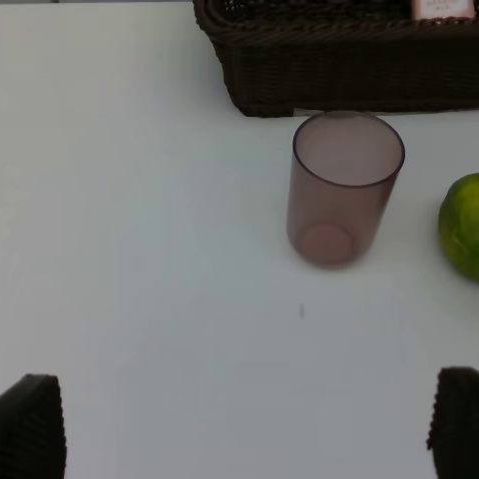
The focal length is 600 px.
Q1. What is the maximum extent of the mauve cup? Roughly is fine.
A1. 105 mm

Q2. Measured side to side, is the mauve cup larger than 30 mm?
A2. yes

